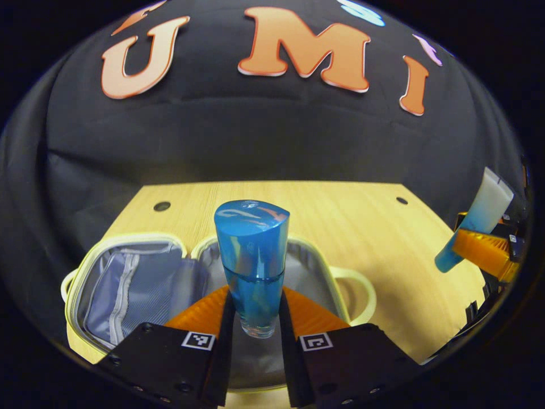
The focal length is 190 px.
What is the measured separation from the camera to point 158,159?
0.479 meters

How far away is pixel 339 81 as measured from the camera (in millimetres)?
385

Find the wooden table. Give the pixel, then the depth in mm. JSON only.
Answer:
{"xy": [349, 227], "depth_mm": 476}

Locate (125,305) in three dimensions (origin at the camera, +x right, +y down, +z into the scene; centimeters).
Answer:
(-25.3, 20.3, 19.0)

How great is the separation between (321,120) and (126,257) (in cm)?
64.8

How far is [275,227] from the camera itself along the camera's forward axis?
78 mm

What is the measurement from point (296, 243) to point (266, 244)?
0.886 ft

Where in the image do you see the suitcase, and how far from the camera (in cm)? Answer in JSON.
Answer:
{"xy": [133, 284], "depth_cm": 23.2}

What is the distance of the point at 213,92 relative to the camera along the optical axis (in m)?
0.366

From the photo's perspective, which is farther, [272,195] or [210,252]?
[272,195]

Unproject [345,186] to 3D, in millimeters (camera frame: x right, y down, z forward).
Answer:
(291, -83, 679)

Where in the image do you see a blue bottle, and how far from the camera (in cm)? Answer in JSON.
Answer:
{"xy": [252, 264], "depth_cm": 8.3}

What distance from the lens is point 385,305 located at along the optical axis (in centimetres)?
26.3

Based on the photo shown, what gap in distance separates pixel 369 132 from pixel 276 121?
0.346 meters

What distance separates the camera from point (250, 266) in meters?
0.084

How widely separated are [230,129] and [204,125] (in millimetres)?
75

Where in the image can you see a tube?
(477,224)

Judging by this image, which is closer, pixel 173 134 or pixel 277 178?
pixel 173 134

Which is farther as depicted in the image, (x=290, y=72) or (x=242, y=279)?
(x=290, y=72)

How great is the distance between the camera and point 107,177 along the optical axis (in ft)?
1.487

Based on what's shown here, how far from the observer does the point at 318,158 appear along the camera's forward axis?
0.588 metres
